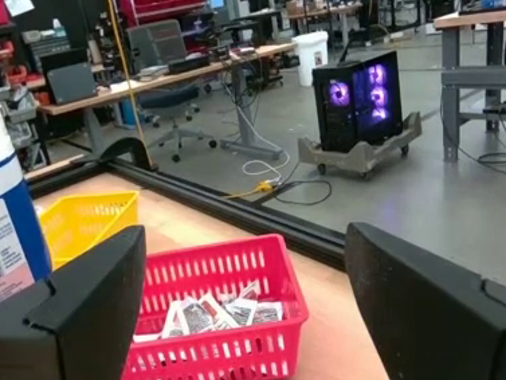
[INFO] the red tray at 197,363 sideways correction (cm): left: 1.3
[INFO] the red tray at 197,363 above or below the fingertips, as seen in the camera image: below
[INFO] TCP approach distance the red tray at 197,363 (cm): 14.1
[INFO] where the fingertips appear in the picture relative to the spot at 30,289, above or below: above
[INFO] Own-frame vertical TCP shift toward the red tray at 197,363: down
